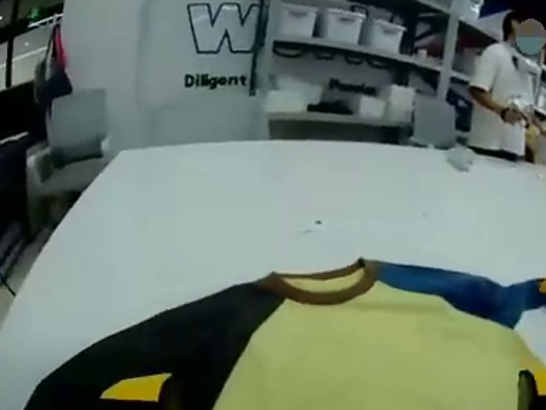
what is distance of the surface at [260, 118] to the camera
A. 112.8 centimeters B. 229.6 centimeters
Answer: A
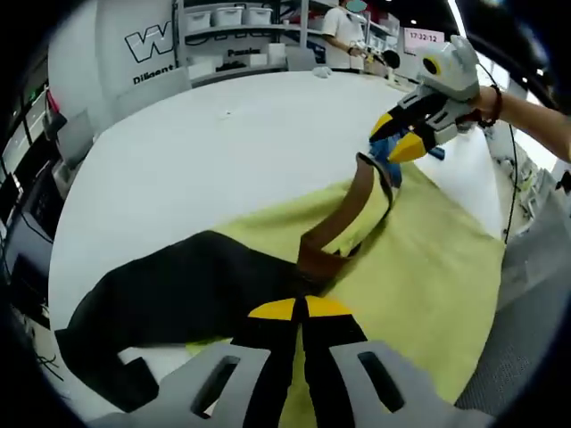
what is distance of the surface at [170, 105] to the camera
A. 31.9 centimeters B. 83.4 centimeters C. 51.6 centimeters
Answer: C
